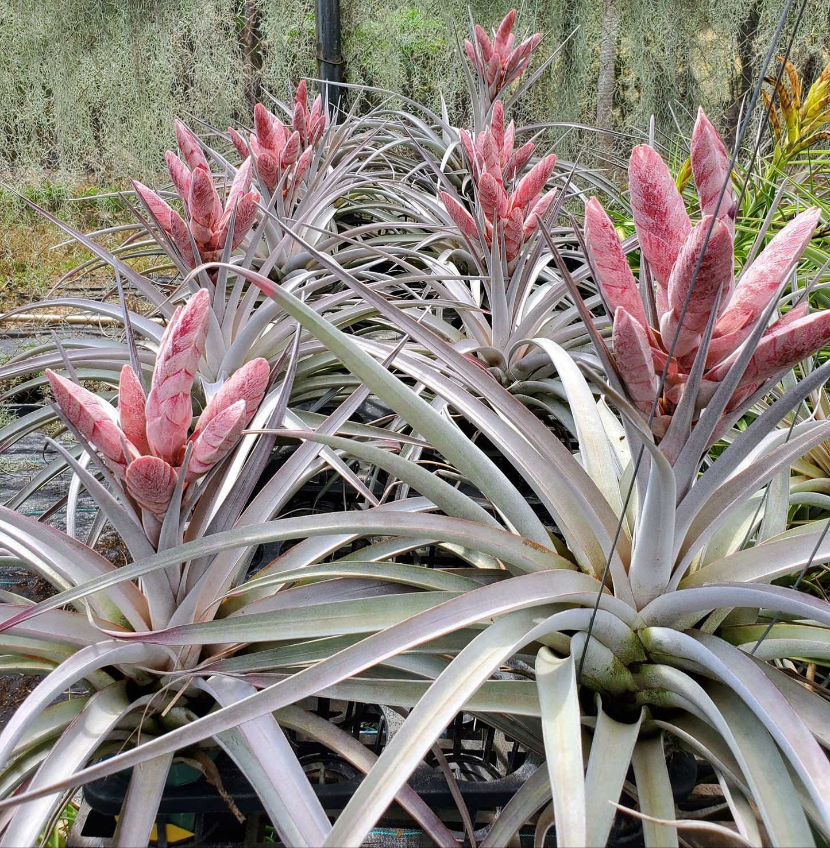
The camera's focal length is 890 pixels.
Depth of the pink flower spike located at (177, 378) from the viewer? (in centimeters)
56.9
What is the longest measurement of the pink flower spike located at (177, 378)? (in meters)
0.110
